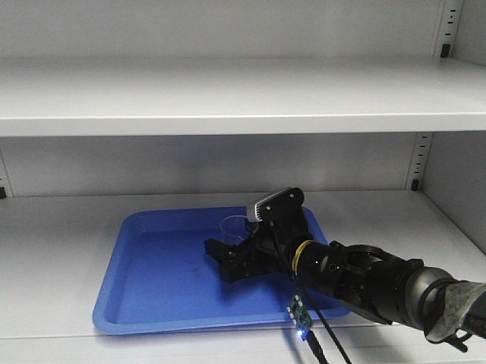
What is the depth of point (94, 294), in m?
0.533
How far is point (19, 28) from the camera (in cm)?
64.6
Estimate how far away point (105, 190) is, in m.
0.794
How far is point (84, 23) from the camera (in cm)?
65.3
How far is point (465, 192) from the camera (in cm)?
66.4
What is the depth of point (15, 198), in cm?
76.6
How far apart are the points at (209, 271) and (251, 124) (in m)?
0.288
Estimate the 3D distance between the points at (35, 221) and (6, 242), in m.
0.071
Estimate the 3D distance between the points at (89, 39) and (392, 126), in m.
0.550
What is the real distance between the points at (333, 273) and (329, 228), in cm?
26.7
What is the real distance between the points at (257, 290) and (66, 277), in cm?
28.8
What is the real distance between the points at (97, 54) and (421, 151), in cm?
66.5
